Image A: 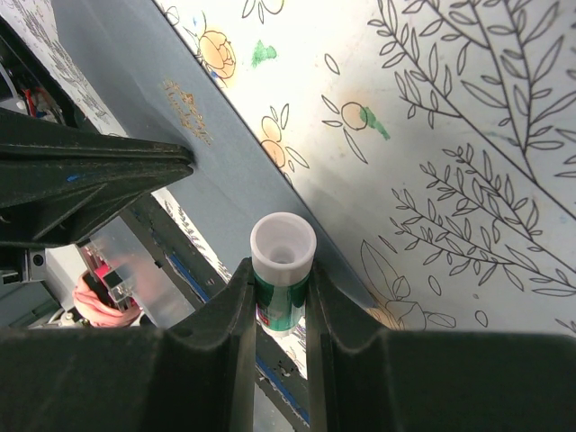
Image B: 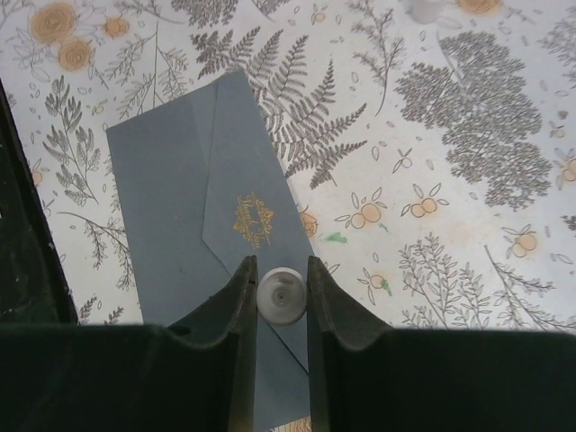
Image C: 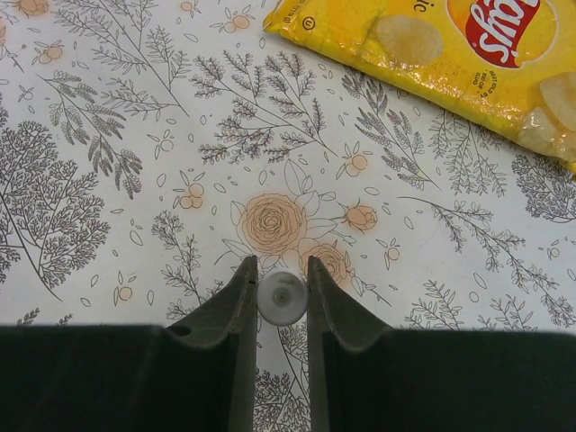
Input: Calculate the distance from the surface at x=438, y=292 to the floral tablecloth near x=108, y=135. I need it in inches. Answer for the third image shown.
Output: Approximately 9.0 inches.
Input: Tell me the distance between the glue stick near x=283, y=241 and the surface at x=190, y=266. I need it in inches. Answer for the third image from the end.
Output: Approximately 7.9 inches.
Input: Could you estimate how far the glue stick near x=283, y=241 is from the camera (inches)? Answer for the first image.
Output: Approximately 4.5 inches.
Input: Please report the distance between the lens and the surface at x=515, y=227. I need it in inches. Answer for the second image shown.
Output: Approximately 8.4 inches.
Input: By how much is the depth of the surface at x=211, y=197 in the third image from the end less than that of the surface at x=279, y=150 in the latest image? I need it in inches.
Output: 1.8 inches.
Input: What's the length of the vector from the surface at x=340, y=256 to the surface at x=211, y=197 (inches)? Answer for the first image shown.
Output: Approximately 3.3 inches.
